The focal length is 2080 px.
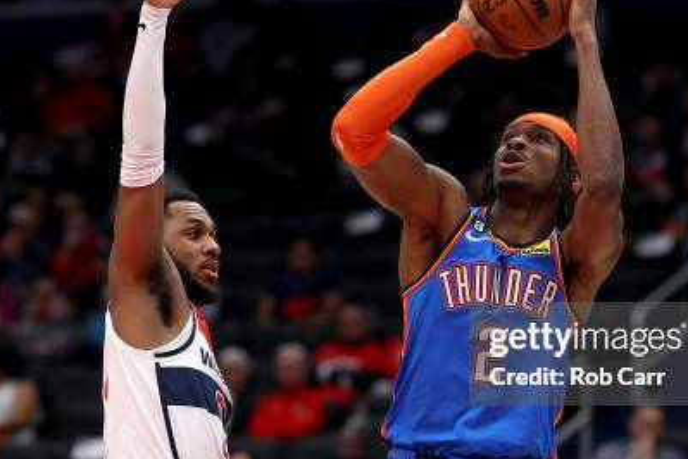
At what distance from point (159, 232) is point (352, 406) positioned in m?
7.71

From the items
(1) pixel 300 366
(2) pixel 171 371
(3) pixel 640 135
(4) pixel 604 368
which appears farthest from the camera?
(3) pixel 640 135

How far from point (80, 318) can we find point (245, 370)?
262 centimetres

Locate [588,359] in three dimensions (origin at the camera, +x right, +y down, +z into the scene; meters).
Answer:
(1.09, 0.58, 9.24)

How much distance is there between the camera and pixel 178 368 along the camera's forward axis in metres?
6.18

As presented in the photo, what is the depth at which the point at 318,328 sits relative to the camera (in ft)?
49.2

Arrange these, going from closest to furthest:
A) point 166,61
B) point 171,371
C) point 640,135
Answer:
point 171,371 < point 640,135 < point 166,61

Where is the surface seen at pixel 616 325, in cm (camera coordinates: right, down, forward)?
(132, 47, 1011)

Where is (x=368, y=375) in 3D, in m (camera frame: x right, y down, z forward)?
(0.16, 0.98, 14.03)

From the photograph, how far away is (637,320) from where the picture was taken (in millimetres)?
11975

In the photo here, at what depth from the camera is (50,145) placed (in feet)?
63.4

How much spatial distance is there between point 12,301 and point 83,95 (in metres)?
3.43

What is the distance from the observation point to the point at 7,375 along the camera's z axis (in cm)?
1478

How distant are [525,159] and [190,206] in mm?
1066

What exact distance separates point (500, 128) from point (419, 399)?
34.4 ft

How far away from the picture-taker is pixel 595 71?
21.2 feet

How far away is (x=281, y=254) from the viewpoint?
56.0ft

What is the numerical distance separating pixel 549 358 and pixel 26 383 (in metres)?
8.71

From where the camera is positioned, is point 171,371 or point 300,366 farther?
point 300,366

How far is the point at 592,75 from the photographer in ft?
21.1

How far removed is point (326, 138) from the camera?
18.0 meters

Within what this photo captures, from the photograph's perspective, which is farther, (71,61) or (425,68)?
(71,61)

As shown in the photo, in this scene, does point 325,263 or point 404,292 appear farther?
point 325,263
